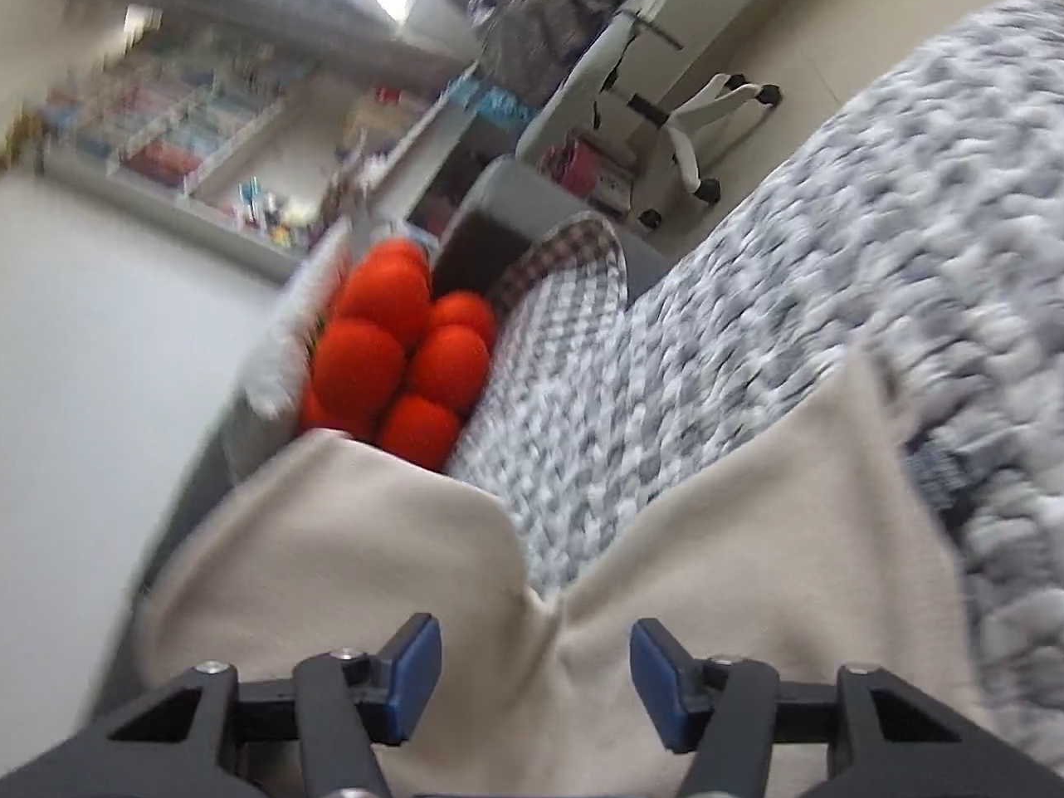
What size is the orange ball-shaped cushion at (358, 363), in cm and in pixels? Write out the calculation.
True span ≈ 13.2 cm
Opposite edges: (345, 419), (369, 322)
Span in the image = √((369 − 345)² + (419 − 322)²) = 100 px
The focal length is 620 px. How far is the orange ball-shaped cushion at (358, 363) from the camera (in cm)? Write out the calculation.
Distance = focal length × true span / span in the image = 620 × 13.2 / 100 = 81.8 cm
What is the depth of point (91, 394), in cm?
117.0
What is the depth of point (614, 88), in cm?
145.8
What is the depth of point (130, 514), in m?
1.125
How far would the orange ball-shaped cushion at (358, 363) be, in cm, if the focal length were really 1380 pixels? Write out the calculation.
Distance = focal length × true span / span in the image = 1380 × 13.2 / 100 = 182.2 cm
